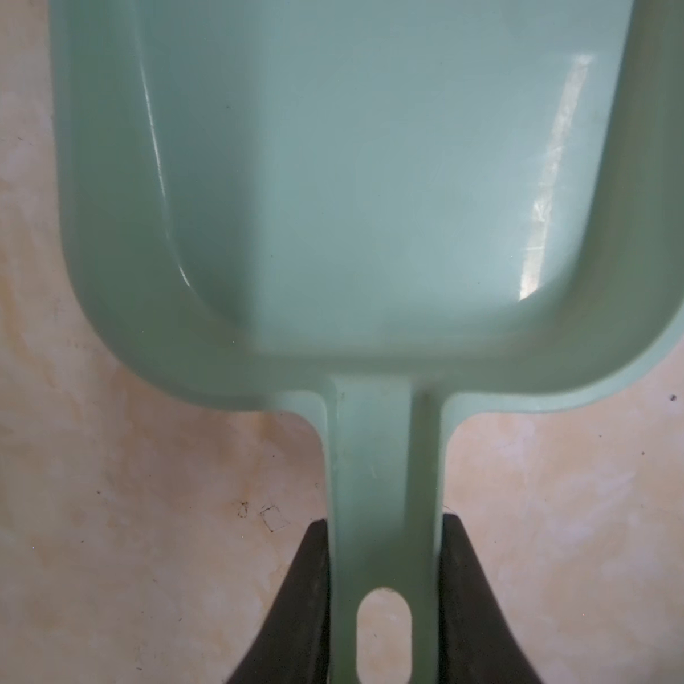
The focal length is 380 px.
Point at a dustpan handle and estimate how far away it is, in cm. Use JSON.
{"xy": [396, 497], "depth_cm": 8.0}
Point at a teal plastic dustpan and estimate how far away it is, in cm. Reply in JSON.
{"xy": [392, 205], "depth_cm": 10.5}
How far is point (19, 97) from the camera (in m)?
0.126
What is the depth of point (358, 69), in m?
0.098
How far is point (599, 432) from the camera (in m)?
0.146
